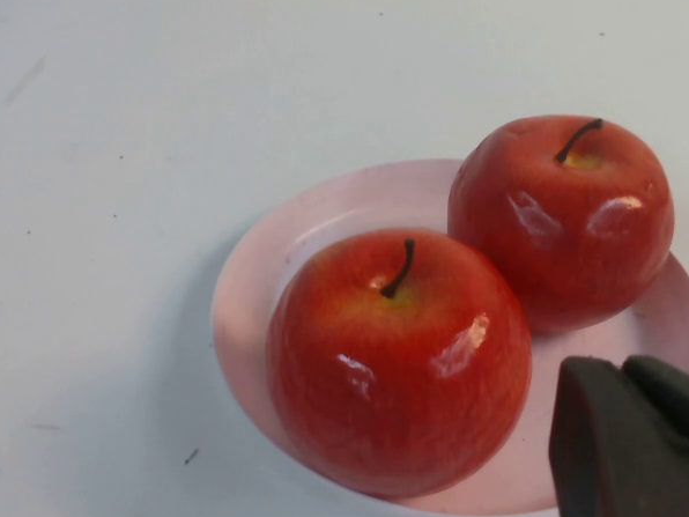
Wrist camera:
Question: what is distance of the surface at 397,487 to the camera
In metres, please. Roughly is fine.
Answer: around 0.20 m

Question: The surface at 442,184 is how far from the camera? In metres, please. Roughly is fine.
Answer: around 0.34 m

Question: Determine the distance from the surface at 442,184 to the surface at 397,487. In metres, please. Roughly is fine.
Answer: around 0.17 m

